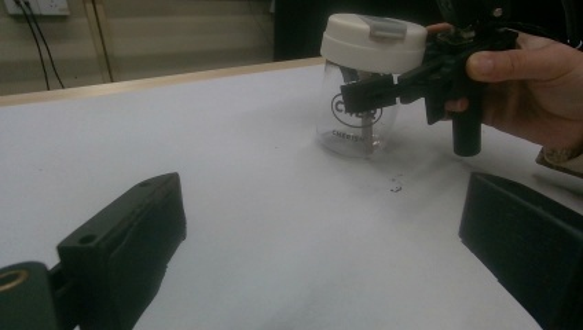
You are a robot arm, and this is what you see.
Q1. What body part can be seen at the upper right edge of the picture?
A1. A person's hand

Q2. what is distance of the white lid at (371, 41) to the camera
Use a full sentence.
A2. The camera sees the white lid at (371, 41) at a depth of 21.0 centimeters.

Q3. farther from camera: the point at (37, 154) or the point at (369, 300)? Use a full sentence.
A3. In terms of distance to the camera, between the point at (37, 154) and the point at (369, 300) the larger belongs to the point at (37, 154).

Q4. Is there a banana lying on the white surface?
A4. No, there isn't

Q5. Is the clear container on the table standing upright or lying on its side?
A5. The clear container is standing upright.

